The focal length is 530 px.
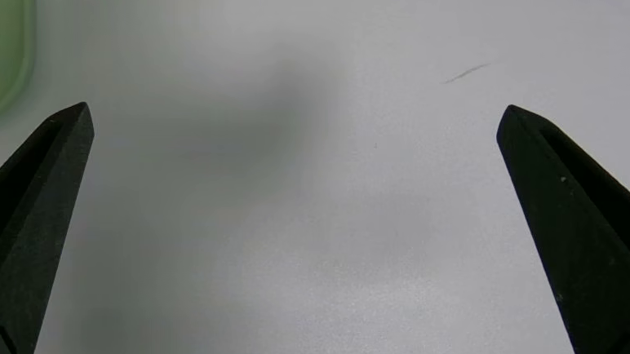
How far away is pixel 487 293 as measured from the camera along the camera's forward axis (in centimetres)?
25.7

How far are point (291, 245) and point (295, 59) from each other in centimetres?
8.6

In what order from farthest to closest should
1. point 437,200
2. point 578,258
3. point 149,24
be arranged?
1. point 437,200
2. point 149,24
3. point 578,258

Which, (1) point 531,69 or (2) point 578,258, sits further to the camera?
(1) point 531,69

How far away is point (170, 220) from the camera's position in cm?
23.7

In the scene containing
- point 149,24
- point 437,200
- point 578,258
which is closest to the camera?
point 578,258

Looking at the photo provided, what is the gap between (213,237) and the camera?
0.786ft

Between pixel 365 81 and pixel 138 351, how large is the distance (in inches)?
6.34

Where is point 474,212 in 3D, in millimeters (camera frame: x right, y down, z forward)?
(72, 16, 256)

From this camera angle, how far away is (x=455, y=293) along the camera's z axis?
25.5 cm

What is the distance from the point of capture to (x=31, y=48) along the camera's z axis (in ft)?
0.736

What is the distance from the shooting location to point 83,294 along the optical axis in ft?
0.761

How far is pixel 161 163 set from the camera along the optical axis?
0.772 feet

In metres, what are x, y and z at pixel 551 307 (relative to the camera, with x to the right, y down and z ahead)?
(0.107, 0.060, 0.261)

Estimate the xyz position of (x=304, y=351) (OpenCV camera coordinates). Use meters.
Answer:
(-0.005, 0.079, 0.246)

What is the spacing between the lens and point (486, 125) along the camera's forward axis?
0.839 feet

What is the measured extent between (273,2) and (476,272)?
0.155m

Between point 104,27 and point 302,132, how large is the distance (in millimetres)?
103

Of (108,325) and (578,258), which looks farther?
(108,325)

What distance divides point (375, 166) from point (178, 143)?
0.091 metres

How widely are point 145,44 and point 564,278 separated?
0.647 feet

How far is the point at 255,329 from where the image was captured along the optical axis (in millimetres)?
243

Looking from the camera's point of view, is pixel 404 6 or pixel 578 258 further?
pixel 404 6
